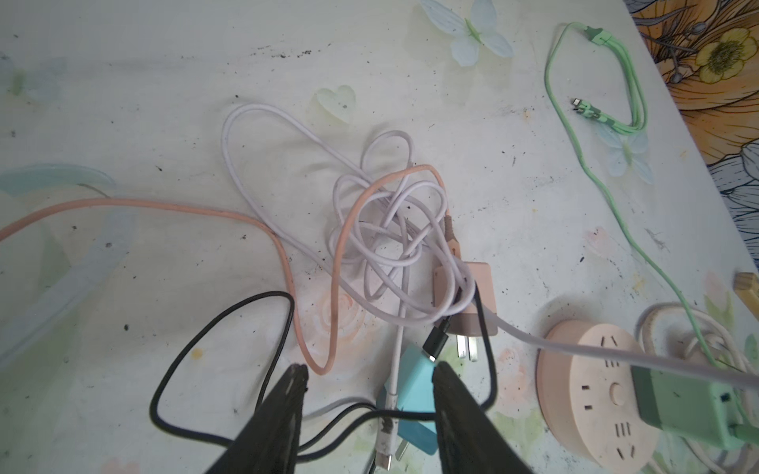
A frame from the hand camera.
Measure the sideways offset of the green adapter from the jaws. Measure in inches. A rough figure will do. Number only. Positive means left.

-9

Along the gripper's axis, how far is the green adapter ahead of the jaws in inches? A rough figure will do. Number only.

2

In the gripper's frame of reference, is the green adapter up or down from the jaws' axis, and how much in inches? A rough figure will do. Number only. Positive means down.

+4

